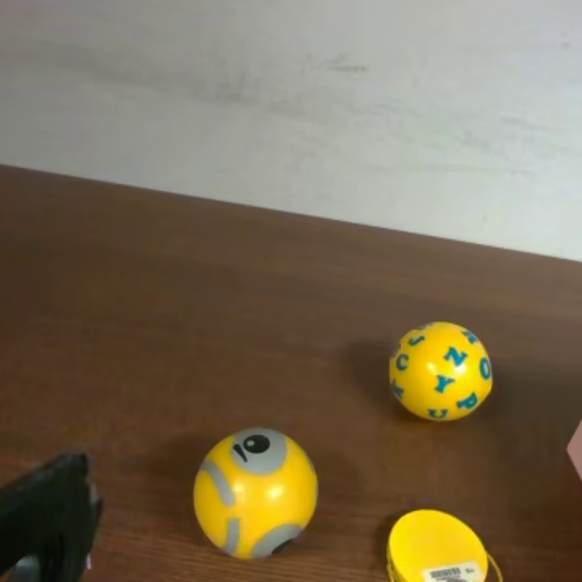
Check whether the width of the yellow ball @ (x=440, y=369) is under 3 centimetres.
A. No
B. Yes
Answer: A
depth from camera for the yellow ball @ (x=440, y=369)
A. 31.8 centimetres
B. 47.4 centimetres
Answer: A
